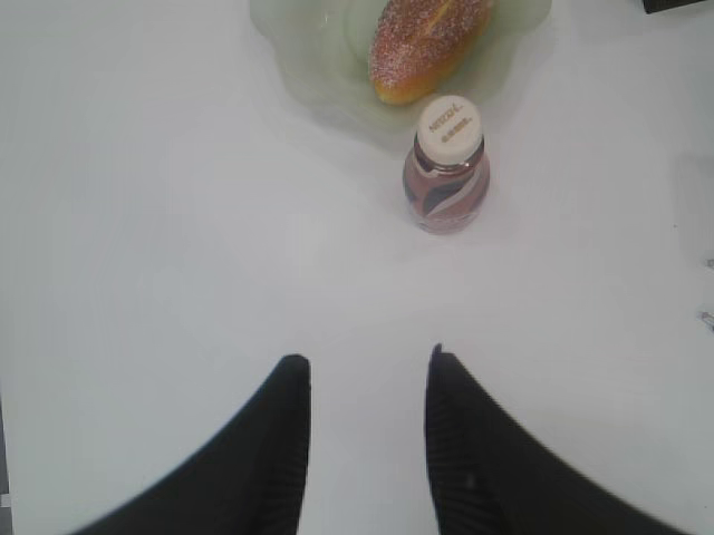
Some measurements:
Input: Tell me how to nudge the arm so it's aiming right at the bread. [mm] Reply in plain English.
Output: 43 millimeters right and 72 millimeters up, roughly.
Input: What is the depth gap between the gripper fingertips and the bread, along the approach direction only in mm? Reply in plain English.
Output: It's 310 millimeters.
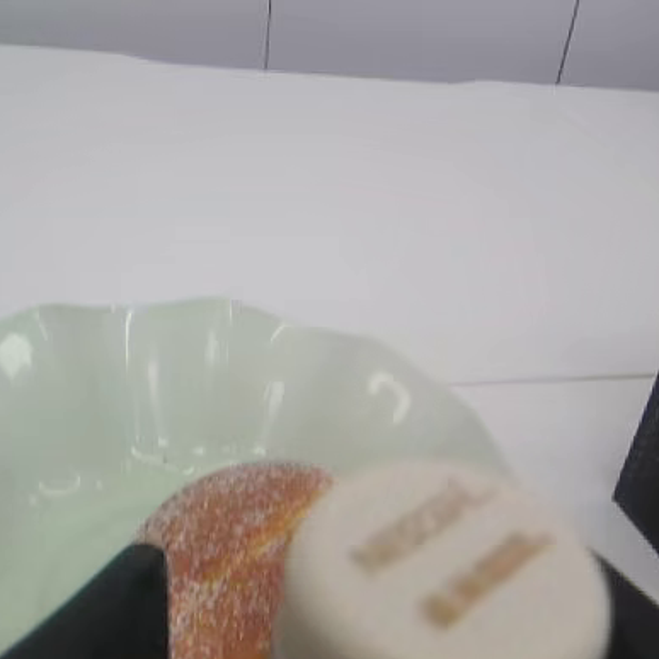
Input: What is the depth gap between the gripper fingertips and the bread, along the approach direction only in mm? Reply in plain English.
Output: It's 97 millimeters.
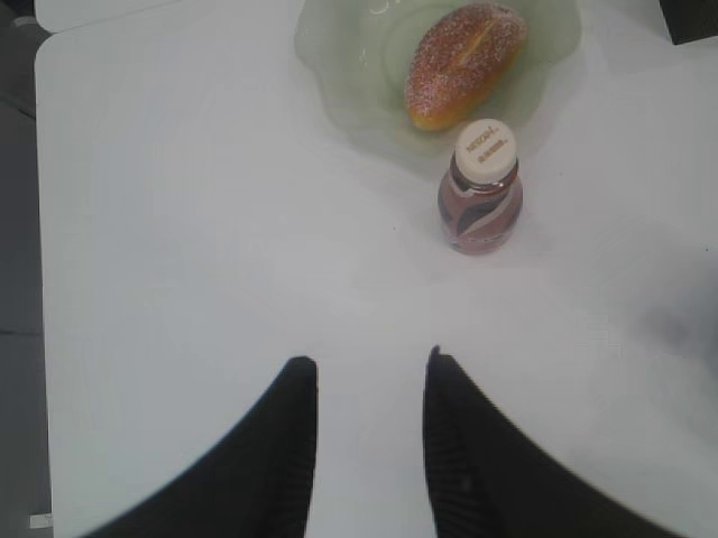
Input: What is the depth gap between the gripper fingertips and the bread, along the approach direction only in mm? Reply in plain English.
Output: It's 330 millimeters.
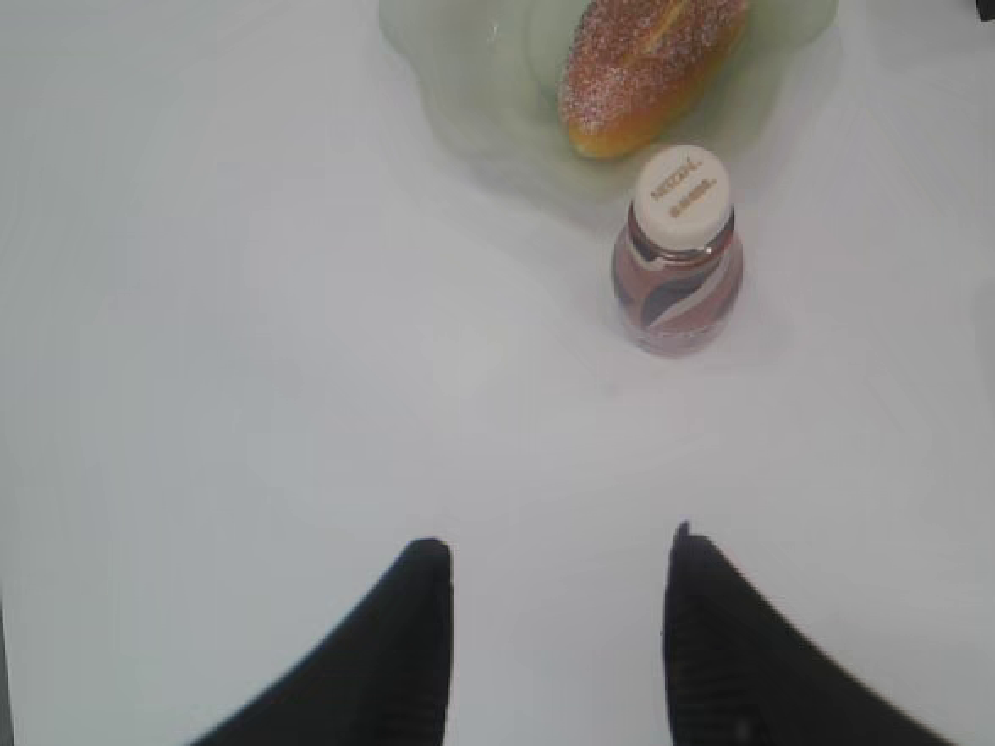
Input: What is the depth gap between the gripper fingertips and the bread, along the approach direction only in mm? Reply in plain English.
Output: It's 310 millimeters.
